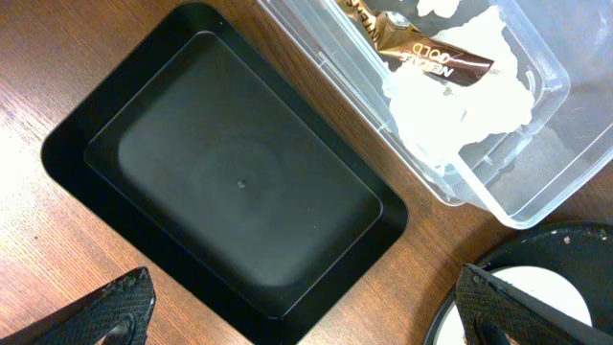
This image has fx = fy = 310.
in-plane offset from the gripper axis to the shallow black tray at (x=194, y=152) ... Left 0.11 metres, down 0.04 metres.
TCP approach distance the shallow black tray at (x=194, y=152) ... 0.20 metres.
